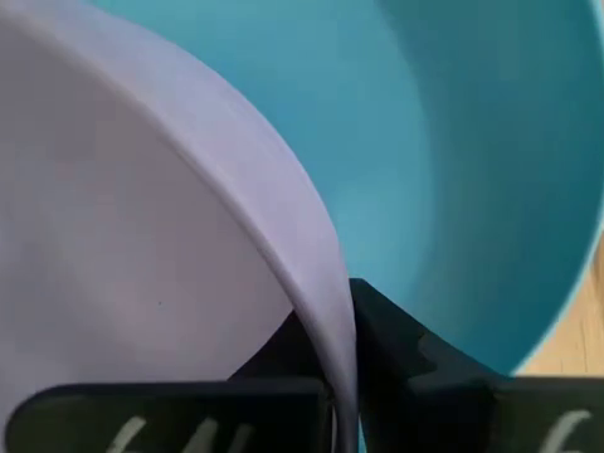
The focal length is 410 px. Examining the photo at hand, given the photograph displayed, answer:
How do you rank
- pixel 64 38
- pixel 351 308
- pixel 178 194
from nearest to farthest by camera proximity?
pixel 64 38, pixel 351 308, pixel 178 194

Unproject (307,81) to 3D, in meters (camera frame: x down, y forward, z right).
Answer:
(-0.050, 0.141, 0.002)

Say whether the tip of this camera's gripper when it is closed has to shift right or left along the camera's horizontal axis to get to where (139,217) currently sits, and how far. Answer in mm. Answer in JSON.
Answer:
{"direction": "left", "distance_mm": 59}

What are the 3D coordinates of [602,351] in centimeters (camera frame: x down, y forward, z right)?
(5.6, 17.9, 13.4)

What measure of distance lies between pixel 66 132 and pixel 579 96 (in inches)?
5.53

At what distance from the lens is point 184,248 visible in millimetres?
122

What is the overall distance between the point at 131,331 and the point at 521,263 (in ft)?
0.446

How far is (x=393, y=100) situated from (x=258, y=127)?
6.5 centimetres

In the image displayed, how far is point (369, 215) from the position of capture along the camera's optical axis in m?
0.159

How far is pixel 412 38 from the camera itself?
0.425 feet

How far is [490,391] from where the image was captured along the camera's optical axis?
3.7 cm

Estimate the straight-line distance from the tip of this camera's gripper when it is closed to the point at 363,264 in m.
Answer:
0.060

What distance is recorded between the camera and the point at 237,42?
139 millimetres

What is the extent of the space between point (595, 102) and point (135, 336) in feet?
0.517

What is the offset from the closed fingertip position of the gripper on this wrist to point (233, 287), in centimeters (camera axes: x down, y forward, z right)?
(0.0, 1.4, -3.2)

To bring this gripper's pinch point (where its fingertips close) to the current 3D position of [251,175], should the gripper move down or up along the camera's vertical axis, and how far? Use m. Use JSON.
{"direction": "up", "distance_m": 0.028}

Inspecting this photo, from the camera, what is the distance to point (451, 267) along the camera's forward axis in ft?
0.513

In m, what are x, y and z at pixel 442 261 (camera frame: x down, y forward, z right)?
(0.013, 0.158, 0.054)

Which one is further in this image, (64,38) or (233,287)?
(233,287)

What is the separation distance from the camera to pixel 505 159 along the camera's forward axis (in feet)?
0.437

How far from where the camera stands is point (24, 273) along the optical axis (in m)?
0.136

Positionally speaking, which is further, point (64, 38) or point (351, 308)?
point (351, 308)

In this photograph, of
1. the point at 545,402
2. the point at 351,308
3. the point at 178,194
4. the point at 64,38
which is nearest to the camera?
the point at 545,402

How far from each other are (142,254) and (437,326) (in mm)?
114

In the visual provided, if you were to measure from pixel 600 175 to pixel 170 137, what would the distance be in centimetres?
11.9

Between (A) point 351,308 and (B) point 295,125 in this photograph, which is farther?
(B) point 295,125

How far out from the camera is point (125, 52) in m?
0.068
